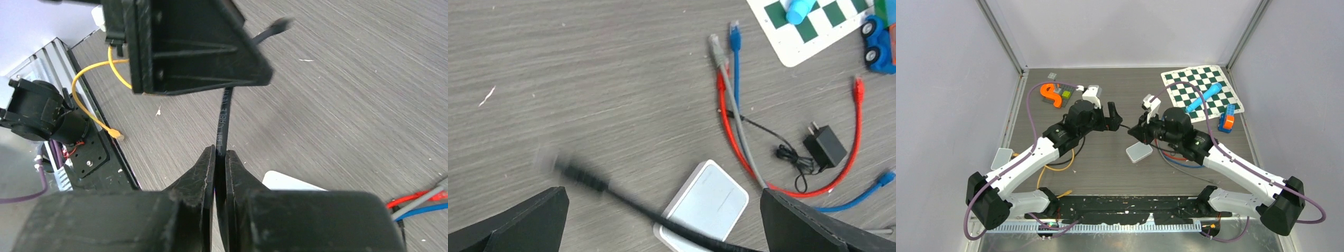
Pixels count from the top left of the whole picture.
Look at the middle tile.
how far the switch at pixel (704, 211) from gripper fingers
About 22.3 cm straight-line.
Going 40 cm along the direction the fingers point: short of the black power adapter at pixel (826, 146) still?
no
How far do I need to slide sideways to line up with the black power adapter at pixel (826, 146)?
21.6 cm right, roughly.
